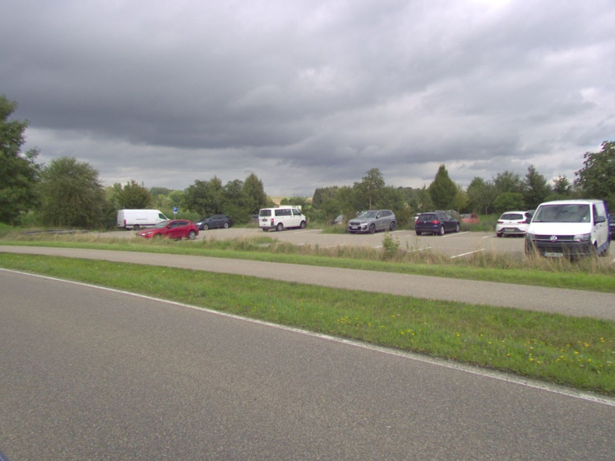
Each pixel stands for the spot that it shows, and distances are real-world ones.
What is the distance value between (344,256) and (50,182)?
4360 cm

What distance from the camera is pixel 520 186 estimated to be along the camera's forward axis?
175 feet

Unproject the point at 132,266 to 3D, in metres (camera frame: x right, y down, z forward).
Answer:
(-6.17, 1.24, 15.91)

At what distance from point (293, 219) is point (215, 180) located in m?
30.2

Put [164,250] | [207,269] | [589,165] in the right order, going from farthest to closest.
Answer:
[589,165] → [164,250] → [207,269]

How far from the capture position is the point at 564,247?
1252 centimetres

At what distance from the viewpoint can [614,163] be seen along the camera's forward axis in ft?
82.0

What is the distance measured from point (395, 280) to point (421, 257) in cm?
482

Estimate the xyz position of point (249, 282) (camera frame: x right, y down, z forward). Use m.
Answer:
(-1.55, 1.33, 11.90)

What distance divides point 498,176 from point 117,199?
51.3 meters

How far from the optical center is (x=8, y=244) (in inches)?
1176

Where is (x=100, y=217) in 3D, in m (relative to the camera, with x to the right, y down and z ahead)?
(-24.67, -1.59, 53.72)

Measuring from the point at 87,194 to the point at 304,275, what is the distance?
4430 cm

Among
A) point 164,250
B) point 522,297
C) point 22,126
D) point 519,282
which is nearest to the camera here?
point 522,297

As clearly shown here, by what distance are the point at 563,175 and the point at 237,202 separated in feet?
122

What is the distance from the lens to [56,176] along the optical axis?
48657 millimetres

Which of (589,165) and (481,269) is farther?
(589,165)

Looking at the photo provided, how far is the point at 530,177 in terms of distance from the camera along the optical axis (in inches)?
2049

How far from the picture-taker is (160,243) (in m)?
26.2

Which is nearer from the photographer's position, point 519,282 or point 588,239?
point 519,282

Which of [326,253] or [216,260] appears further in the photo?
[326,253]

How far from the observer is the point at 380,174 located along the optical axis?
118 ft

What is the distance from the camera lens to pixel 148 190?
2503 inches
